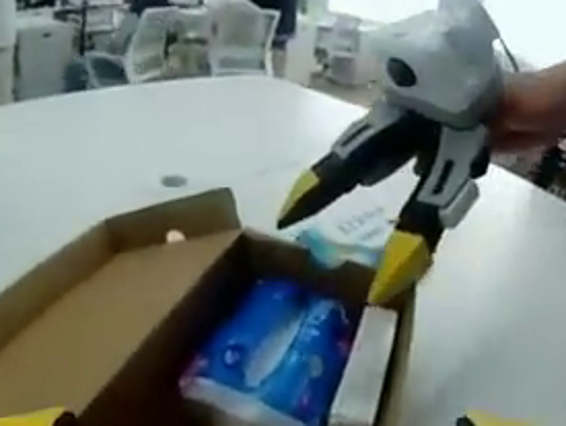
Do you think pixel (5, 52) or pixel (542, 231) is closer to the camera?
pixel (542, 231)
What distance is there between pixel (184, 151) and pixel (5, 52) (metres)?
2.326
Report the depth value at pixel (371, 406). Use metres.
0.253
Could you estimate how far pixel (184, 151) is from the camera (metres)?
0.732
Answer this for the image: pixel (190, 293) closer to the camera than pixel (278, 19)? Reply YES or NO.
YES
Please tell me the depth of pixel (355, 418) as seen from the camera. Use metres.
0.244
